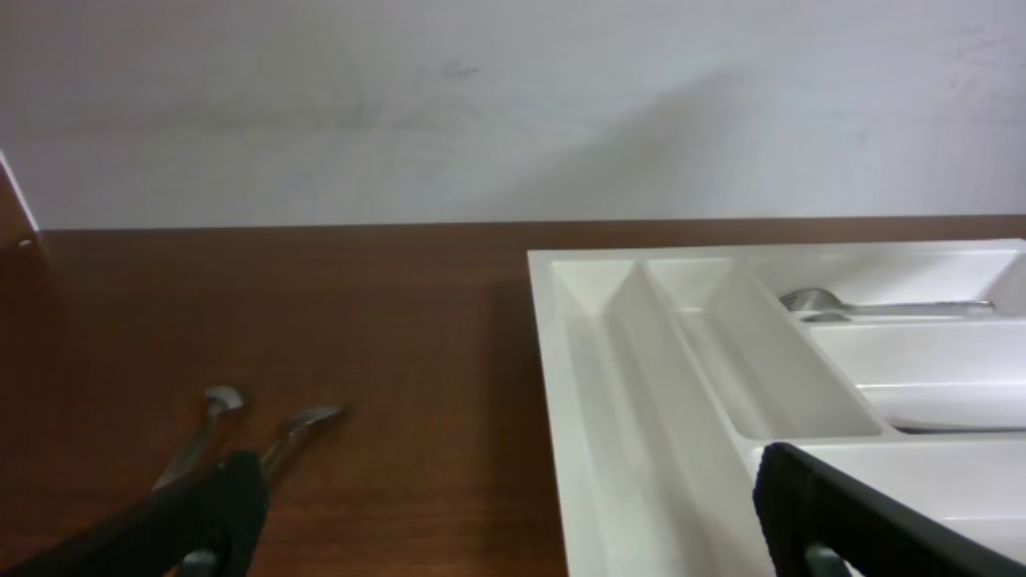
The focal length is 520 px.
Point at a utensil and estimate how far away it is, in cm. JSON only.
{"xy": [226, 399], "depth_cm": 35.3}
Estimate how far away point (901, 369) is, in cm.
36.3
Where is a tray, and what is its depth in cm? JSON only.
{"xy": [693, 374], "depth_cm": 31.0}
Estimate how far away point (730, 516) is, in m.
0.256
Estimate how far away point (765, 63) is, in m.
0.546
